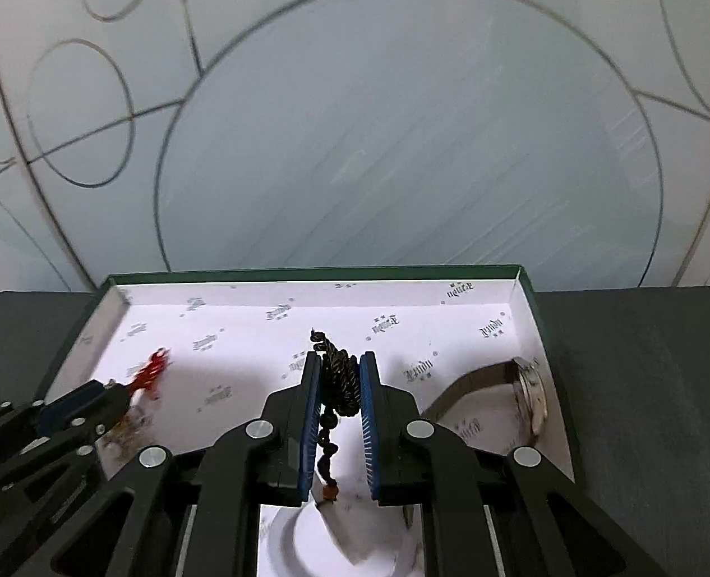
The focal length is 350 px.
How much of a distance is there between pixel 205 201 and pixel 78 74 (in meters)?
0.17

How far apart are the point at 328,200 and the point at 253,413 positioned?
0.530ft

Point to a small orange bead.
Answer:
(330, 489)

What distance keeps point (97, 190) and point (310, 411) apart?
0.32 metres

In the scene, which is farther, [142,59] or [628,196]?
[628,196]

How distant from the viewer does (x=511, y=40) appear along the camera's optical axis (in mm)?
159

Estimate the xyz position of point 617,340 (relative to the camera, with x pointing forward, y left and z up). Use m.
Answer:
(0.198, -0.193, -0.040)

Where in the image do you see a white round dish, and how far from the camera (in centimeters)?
[336, 561], 12.8 centimeters

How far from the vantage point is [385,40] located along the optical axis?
171mm

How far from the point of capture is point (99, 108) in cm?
19.9

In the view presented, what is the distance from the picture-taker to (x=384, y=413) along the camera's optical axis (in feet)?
0.29

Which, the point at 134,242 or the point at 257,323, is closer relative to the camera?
the point at 257,323

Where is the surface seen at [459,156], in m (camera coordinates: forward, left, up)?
(0.222, -0.073, 0.092)

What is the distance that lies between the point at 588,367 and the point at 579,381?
1.5 centimetres

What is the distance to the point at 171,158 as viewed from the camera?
23.5 centimetres

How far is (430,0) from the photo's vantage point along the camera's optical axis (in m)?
0.15

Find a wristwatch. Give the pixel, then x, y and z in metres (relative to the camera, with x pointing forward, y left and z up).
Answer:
(532, 393), at (0.151, -0.089, -0.052)

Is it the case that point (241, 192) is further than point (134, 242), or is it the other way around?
point (134, 242)

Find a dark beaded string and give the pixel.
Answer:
(340,379)

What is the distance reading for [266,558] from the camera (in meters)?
0.13

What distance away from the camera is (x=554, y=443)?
143 mm
